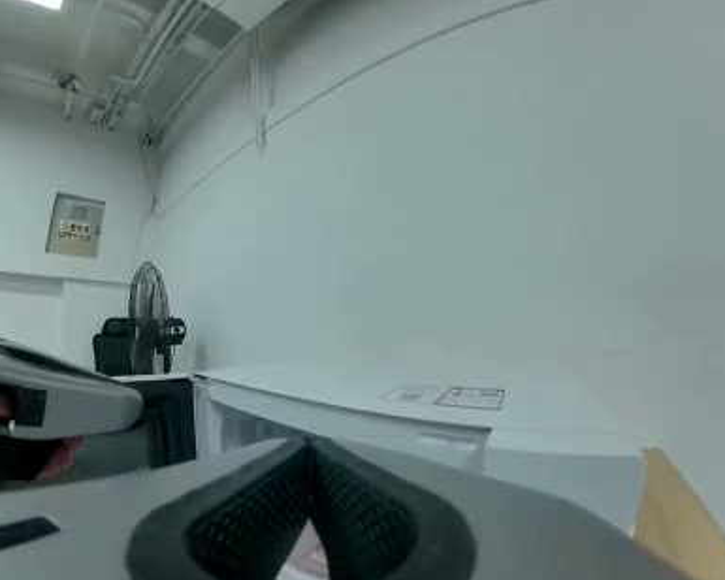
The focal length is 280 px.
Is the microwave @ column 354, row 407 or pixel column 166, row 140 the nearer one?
the microwave @ column 354, row 407
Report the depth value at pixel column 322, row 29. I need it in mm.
1197 millimeters
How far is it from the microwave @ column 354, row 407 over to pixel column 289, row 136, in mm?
1377 millimeters
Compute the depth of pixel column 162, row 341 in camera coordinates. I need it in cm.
123.8 centimeters
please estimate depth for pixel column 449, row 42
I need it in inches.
33.6 inches
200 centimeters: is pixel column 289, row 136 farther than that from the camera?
no
